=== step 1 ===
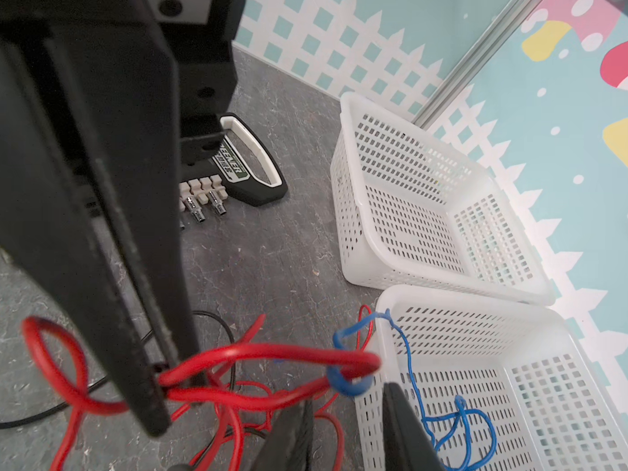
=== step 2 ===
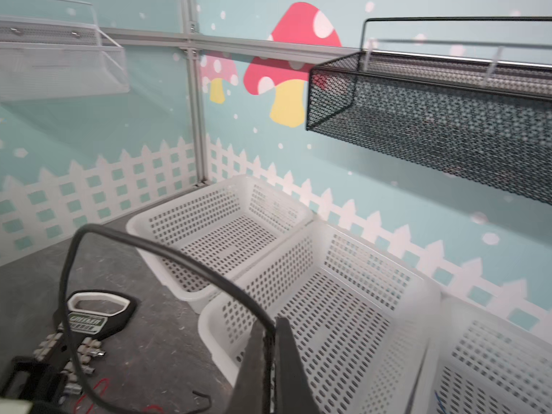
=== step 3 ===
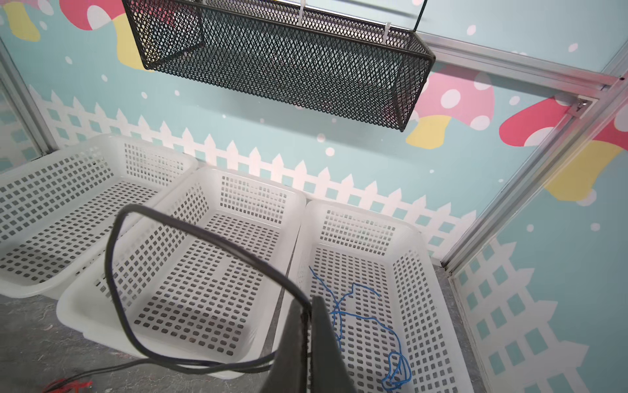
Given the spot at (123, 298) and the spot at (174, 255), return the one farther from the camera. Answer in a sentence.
Of the spot at (123, 298) and the spot at (174, 255), the one with the larger depth is the spot at (174, 255).
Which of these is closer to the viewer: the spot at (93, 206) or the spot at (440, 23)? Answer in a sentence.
In this photo, of the spot at (93, 206) and the spot at (440, 23), the one closer to the camera is the spot at (440, 23).
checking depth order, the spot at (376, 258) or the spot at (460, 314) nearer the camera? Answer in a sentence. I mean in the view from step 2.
In the depth comparison of the spot at (376, 258) and the spot at (460, 314), the closer one is the spot at (460, 314).
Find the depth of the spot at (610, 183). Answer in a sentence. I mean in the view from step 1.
The spot at (610, 183) has a depth from the camera of 39.7 cm.
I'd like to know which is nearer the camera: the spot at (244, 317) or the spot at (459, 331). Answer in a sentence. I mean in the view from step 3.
Of the spot at (459, 331) and the spot at (244, 317), the one nearer the lens is the spot at (244, 317).
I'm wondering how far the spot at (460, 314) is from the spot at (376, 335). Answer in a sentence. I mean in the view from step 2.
From the spot at (376, 335) to the spot at (460, 314) it is 14.0 cm.
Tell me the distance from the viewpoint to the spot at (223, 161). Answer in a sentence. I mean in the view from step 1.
The estimated depth of the spot at (223, 161) from the camera is 35.9 cm.
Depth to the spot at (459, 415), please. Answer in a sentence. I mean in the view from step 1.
The spot at (459, 415) appears at a camera distance of 33.2 cm.
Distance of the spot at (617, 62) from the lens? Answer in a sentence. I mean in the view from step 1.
From where the picture was taken, the spot at (617, 62) is about 41.4 cm away.
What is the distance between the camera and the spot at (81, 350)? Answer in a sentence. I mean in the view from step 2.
Seen from the camera, the spot at (81, 350) lies at a depth of 39.2 cm.
